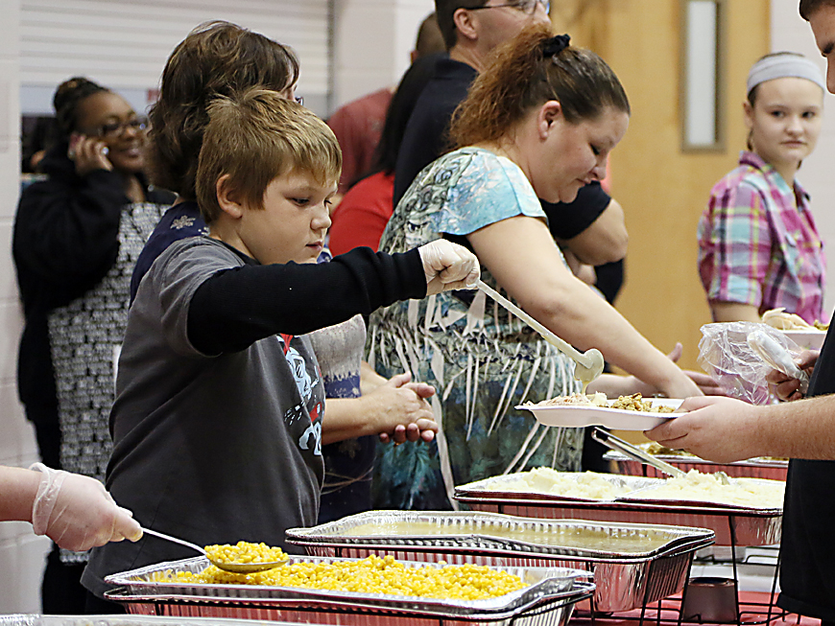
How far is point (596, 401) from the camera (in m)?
4.168
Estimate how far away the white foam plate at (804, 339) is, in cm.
463.5
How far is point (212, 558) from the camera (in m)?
3.837
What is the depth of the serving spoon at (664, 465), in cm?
434.2
